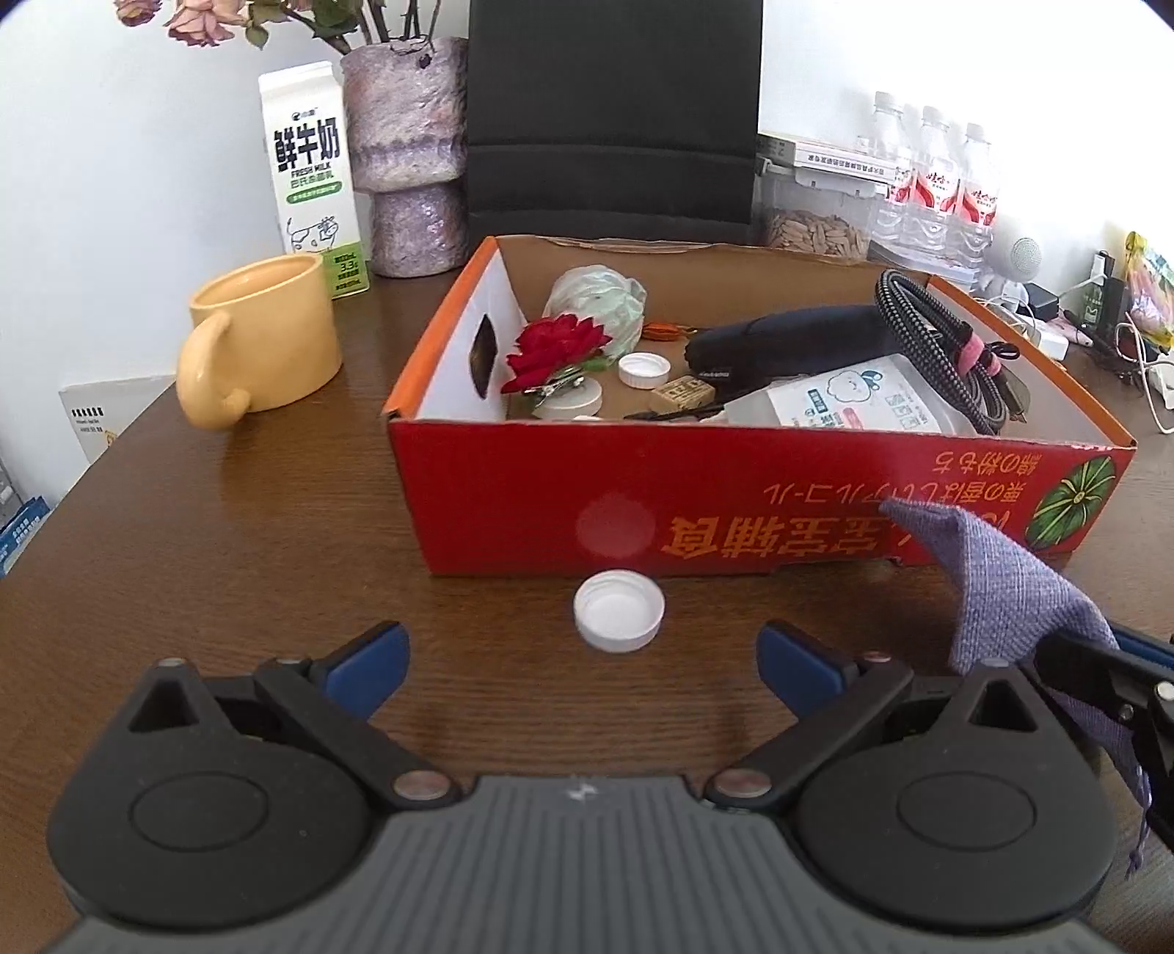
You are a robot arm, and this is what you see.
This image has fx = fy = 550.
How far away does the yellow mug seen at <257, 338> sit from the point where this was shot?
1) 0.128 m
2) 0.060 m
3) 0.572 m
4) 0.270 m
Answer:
4)
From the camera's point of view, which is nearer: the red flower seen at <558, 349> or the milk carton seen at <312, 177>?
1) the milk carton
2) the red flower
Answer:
2)
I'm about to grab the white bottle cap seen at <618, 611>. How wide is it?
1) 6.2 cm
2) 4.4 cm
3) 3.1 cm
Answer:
3)
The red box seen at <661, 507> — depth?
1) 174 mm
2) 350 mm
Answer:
1)
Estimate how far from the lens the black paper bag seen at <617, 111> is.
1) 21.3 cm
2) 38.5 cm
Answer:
2)
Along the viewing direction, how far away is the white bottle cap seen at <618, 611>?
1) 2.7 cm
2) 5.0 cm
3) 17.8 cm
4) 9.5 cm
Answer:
3)
